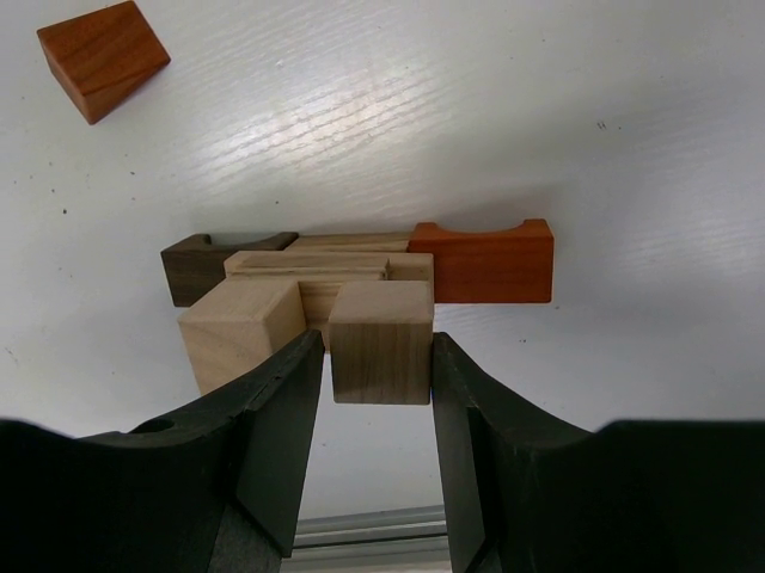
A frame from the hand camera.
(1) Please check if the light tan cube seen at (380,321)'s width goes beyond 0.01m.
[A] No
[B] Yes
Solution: [B]
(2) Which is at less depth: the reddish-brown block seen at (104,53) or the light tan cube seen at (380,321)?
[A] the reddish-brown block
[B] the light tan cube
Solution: [B]
